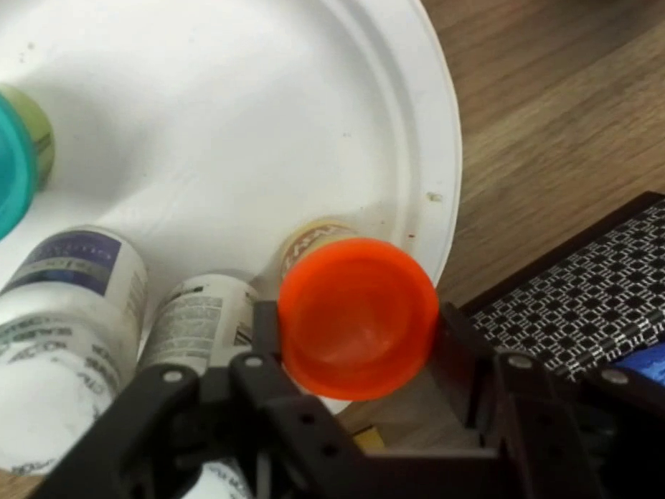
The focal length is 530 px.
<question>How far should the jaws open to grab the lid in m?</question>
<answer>roughly 0.048 meters</answer>
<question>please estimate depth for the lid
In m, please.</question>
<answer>It's about 0.160 meters away.</answer>
